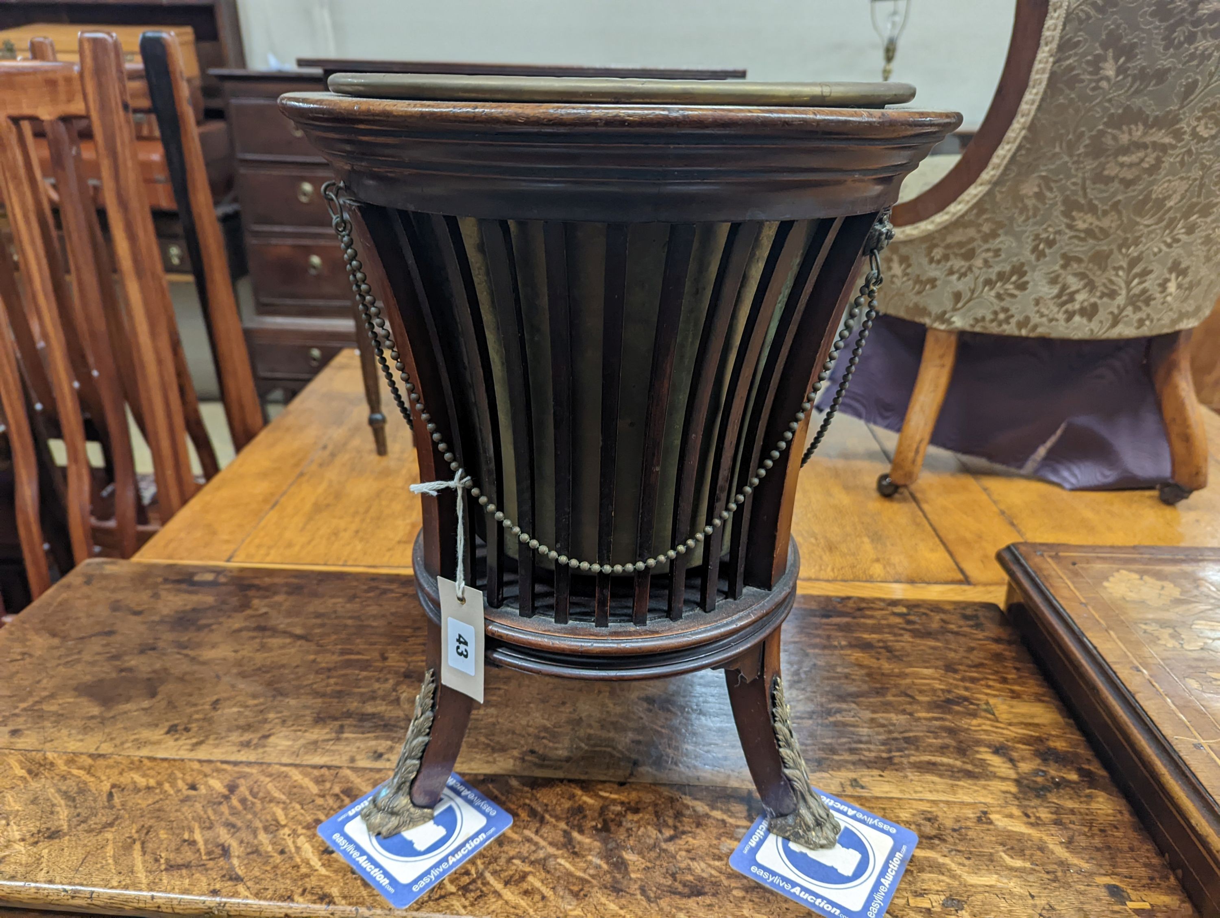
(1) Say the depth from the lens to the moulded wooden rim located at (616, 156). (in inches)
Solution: Somewhere near 19.8 in.
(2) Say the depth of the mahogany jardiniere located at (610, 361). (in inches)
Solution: Somewhere near 22.8 in.
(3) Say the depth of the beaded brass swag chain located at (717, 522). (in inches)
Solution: Somewhere near 26.3 in.
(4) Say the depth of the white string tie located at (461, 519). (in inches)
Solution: Somewhere near 25.9 in.
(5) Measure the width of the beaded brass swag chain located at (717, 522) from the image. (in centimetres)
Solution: Approximately 29.5 cm.
